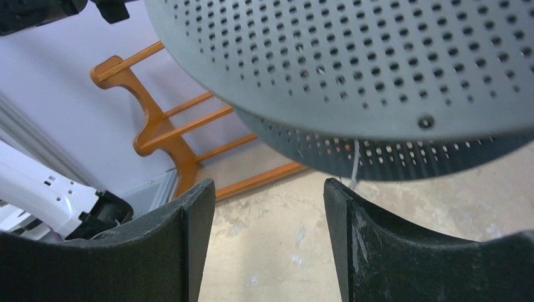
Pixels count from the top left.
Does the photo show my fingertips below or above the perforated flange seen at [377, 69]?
below
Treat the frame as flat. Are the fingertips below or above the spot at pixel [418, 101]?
below
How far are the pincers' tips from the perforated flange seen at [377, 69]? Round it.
9 centimetres
